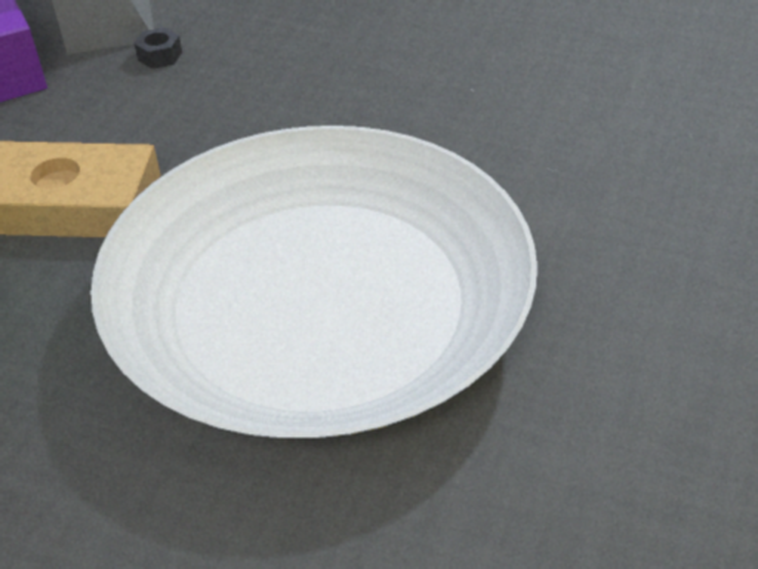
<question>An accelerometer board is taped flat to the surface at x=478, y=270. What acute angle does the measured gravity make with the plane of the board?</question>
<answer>55°</answer>
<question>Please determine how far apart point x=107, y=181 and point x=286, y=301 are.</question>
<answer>7.9 cm</answer>
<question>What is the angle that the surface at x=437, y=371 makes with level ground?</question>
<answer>34°</answer>
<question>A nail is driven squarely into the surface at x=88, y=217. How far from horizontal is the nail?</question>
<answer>0°</answer>
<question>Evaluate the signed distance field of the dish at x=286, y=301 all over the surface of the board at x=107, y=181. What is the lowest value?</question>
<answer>0.8 cm</answer>
